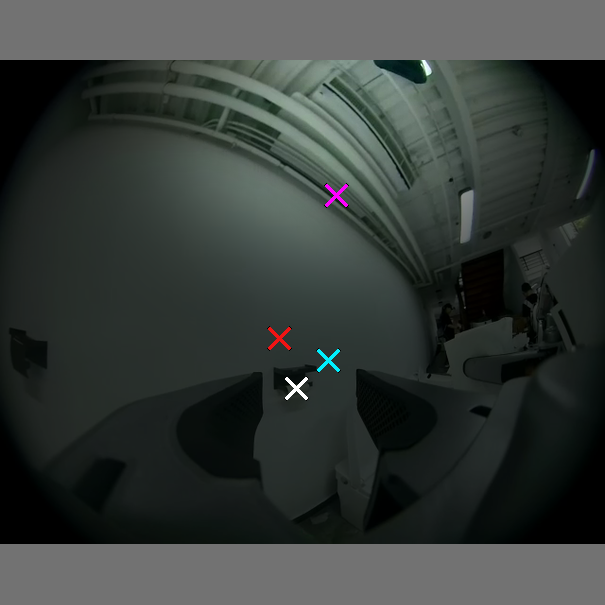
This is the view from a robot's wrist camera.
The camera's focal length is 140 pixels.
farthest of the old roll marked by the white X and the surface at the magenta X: The surface at the magenta X
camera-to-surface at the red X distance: 0.63 meters
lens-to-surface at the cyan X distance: 0.79 meters
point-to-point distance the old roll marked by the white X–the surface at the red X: 0.23 meters
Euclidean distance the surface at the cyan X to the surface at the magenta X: 1.52 meters
